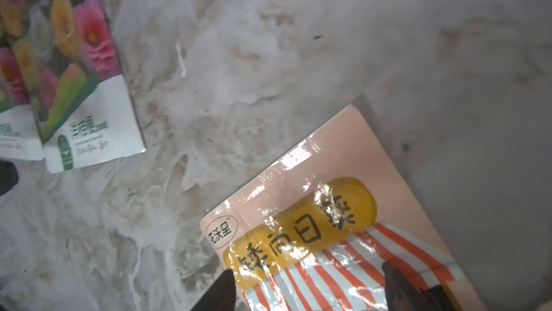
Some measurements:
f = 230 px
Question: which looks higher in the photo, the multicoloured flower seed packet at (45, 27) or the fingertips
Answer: The multicoloured flower seed packet at (45, 27).

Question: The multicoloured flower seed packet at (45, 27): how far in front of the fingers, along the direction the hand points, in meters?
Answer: 0.109m.

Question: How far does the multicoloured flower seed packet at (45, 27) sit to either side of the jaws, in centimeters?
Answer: 17.9cm to the left.

